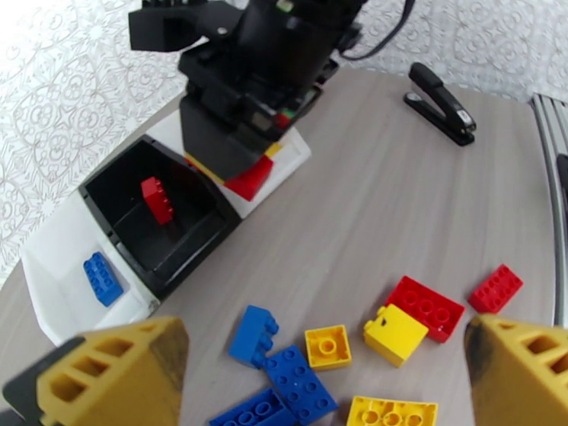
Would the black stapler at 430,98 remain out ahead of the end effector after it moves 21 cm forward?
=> yes
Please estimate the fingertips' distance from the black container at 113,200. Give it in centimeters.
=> 36.8
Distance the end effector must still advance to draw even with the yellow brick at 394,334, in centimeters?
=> 8.1
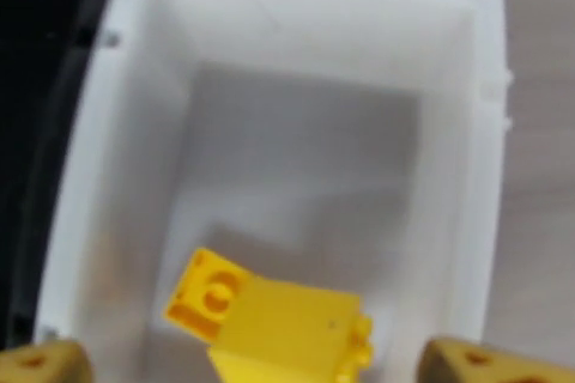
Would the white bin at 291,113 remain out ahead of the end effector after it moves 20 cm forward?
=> no
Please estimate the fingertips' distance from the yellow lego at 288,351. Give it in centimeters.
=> 4.9
